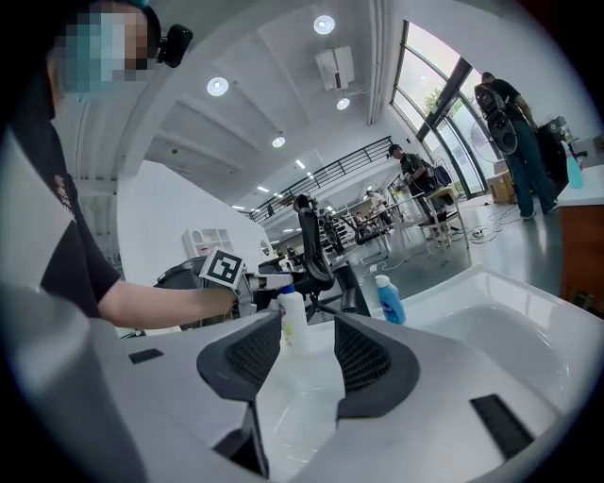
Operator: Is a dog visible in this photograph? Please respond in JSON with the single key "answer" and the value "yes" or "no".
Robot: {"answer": "no"}
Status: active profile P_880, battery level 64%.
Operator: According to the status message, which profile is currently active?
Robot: Profile P_880
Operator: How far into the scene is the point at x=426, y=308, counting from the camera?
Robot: roughly 24.9 centimetres
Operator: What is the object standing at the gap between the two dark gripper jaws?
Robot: It is a white bottle with a blue cap.
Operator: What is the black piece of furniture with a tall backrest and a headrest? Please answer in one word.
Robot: Chair
